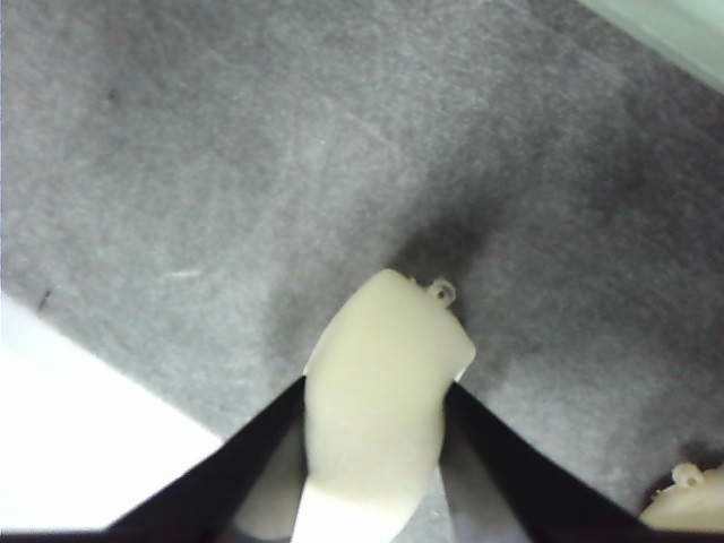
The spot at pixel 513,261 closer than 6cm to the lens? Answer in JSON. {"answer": false}
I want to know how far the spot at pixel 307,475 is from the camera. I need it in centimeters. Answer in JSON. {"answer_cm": 10.5}
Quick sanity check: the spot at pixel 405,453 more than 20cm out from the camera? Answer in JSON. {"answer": false}
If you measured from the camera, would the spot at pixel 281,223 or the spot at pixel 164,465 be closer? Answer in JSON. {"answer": "spot at pixel 281,223"}
